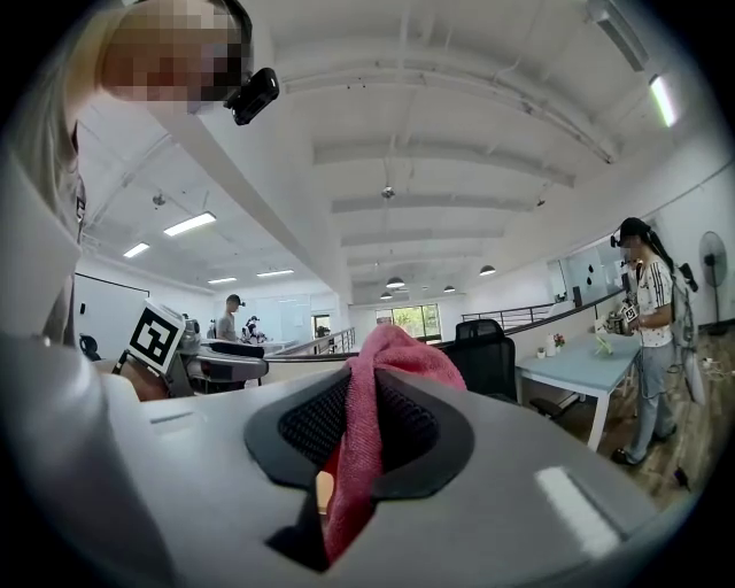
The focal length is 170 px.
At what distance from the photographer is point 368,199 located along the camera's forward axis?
3.561 metres

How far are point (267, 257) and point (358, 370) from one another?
599.9cm

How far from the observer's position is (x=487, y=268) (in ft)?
15.460

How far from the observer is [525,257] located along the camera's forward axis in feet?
13.680

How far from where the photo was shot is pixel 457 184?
10.185 feet

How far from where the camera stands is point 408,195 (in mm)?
3518

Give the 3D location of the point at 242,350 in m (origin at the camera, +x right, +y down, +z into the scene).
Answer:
(-0.218, 0.112, 0.258)

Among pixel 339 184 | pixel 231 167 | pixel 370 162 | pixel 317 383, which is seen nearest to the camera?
pixel 317 383

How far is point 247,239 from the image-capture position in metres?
4.089

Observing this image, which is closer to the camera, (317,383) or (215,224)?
(317,383)

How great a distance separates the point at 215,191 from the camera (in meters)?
2.283

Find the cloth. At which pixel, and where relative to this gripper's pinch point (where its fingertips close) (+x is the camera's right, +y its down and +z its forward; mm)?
[363, 419], offset (5, 23, -21)

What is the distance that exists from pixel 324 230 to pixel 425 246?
3716 mm

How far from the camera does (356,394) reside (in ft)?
0.308

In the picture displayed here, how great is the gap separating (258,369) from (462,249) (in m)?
7.043

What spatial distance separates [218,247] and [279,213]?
4.433m

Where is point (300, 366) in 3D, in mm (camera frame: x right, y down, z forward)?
(-457, 553, 1097)
